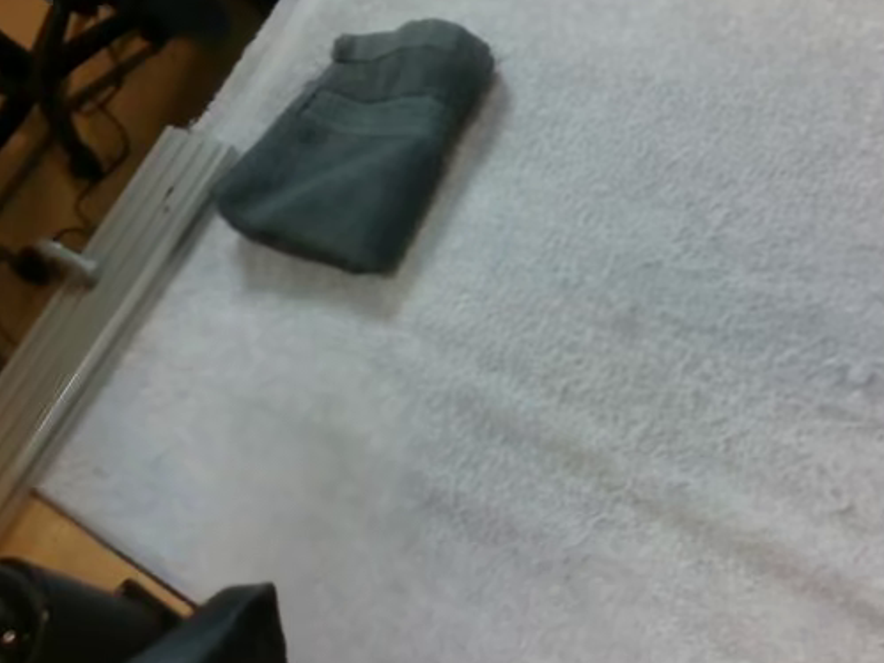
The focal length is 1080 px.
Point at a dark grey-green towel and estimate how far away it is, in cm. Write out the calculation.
Location: (335, 185)
Edges: (293, 254), (410, 23)
Apparent size = sqrt((410 - 293)**2 + (254 - 23)**2) = 259 px
Physical size ~ 16.1 cm
Distance from the camera = focal length * physical size / apparent size = 1080 * 16.1 / 259 = 67.1 cm
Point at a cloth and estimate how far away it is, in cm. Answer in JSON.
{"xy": [608, 495], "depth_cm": 49.4}
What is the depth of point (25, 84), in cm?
202.6
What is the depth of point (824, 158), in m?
0.520
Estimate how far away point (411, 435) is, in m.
0.565
